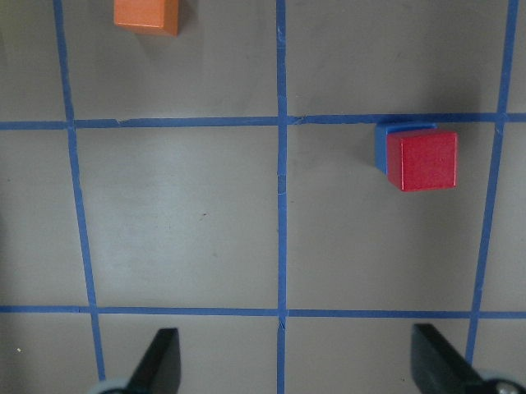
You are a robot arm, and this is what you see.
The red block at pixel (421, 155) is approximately 6.1 cm in width.
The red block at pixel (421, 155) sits 33.1 cm from the camera.
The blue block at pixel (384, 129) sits 38.3 cm from the camera.
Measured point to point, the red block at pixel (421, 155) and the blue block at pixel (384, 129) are 6.3 cm apart.
